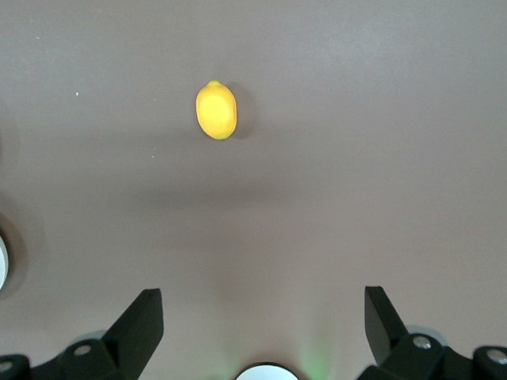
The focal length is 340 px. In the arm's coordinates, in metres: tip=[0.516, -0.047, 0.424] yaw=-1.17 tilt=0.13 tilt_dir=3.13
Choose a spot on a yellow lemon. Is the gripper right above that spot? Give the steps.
Yellow lemon: pixel (216, 104)
Going straight down, the gripper lands at: (290, 144)
Gap right in the image ≈ -0.107 m
Gap up in the image ≈ 0.070 m
Image right, in the arm's axes = (cos(yaw), sin(yaw)) = (cos(-1.17), sin(-1.17)) = (0.390, -0.921)
Image up, in the arm's axes = (-sin(yaw), cos(yaw)) = (0.921, 0.390)
Move = gap right · image right + gap up · image up = -0.107 · (0.390, -0.921) + 0.070 · (0.921, 0.390) = (0.023, 0.126) m
New position = tip + move = (0.516, -0.047) + (0.023, 0.126) = (0.539, 0.079) m
Distance to move = √(0.023² + 0.126²) = 0.128 m
Lined up (within 0.02 m)? 0.128 ≥ 0.02, so no
